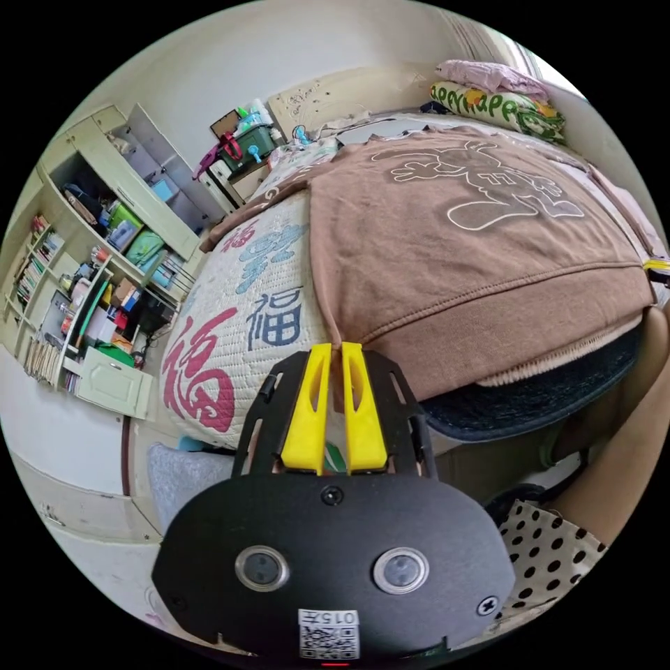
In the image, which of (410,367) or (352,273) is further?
(352,273)

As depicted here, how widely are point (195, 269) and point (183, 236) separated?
53.2cm

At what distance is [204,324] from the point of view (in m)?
0.327

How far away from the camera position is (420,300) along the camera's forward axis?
0.190m

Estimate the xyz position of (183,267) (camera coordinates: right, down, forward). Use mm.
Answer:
(-2144, -1036, 2106)

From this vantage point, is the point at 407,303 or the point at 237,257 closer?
the point at 407,303

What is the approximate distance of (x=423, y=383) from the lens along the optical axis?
0.172 m

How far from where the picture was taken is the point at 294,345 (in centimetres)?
24.3

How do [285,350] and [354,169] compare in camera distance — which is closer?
[285,350]

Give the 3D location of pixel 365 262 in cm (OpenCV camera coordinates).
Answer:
(3.6, -10.6, 24.6)

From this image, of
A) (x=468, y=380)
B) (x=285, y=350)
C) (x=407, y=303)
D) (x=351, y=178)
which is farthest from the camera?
(x=351, y=178)

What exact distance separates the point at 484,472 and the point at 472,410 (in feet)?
2.276

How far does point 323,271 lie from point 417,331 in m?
0.160

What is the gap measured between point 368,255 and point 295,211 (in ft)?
1.124

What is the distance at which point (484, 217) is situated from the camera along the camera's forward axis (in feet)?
0.657

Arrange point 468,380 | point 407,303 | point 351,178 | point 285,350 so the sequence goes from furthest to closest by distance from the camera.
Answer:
point 351,178
point 285,350
point 407,303
point 468,380

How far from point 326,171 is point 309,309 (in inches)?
22.95

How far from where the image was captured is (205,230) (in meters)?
2.490

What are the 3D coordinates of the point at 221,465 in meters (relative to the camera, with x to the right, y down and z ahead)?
(-0.234, 0.247, 0.305)

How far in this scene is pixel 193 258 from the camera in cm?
226.9

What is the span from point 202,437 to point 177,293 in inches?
99.41

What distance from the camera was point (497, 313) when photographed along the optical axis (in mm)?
151

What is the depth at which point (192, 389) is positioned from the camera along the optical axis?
0.910 ft
